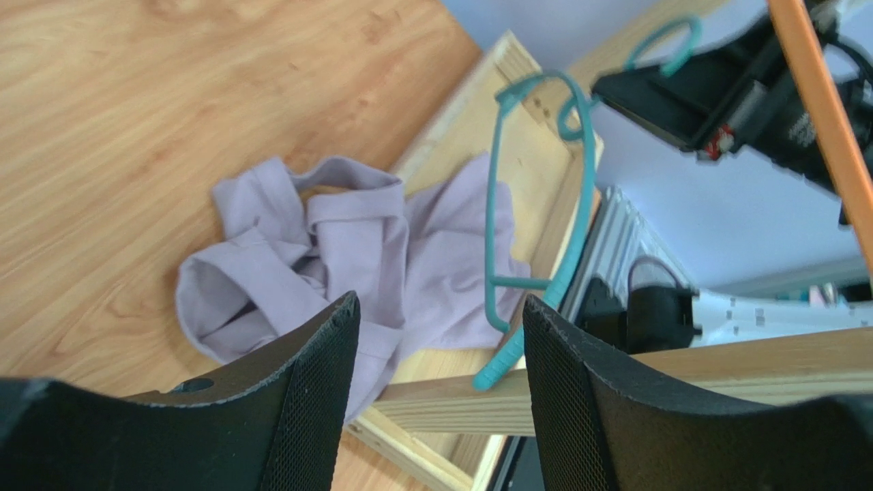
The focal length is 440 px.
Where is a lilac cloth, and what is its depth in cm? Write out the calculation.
Pixel: (392, 247)
Edge pixels: (176, 293), (483, 286)
Size in the image = sqrt((483 - 176)^2 + (293 - 286)^2) = 307 px
Actual size ≈ 28.6 cm
Distance from the camera = focal length * actual size / size in the image = 440 * 28.6 / 307 = 41.0 cm
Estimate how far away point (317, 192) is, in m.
0.448
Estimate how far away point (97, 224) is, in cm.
32.9
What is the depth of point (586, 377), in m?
0.084
